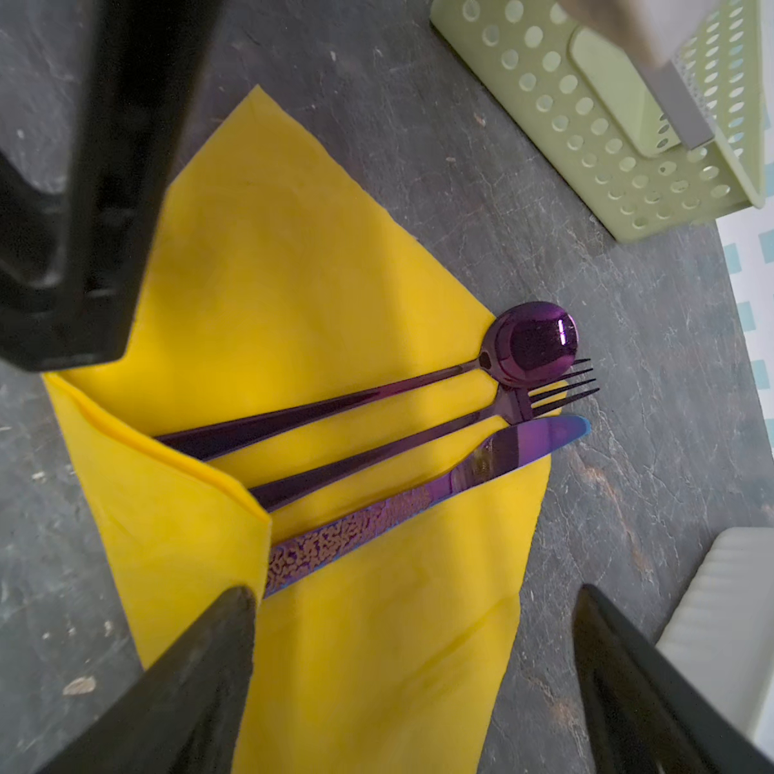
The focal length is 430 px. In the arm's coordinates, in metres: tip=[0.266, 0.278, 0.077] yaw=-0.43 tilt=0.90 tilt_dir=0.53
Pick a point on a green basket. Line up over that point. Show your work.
Green basket: at (607, 167)
Spot straight below the gripper: (295, 572)
Offset right in the image ≈ 0.172 m
Offset up in the image ≈ 0.199 m
Image right, in the arm's axes = (cos(yaw), sin(yaw)) = (cos(-0.43), sin(-0.43)) = (0.909, -0.417)
Image up, in the arm's axes = (-sin(yaw), cos(yaw)) = (0.417, 0.909)
Move = offset right * image right + offset up * image up = 0.172 * (0.909, -0.417) + 0.199 * (0.417, 0.909) = (0.239, 0.109) m
Target = tip + move = (0.266, 0.278) + (0.239, 0.109) = (0.505, 0.387) m
Length of the move = sqrt(0.239^2 + 0.109^2) = 0.263 m
Lined up before moving (within 0.02 m)? 0.263 >= 0.02, so no
